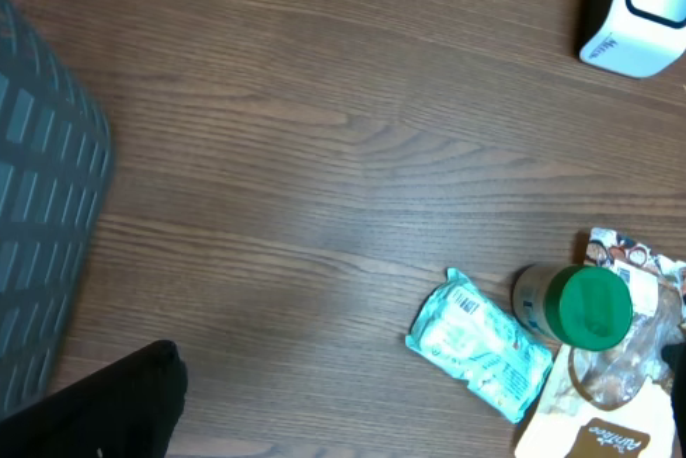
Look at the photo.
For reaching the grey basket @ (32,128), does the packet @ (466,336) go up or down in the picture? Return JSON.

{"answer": "up"}

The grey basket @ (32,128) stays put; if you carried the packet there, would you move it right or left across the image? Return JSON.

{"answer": "left"}

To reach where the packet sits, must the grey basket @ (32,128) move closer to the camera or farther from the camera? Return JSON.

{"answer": "farther"}

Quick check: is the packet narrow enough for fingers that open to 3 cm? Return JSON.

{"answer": false}

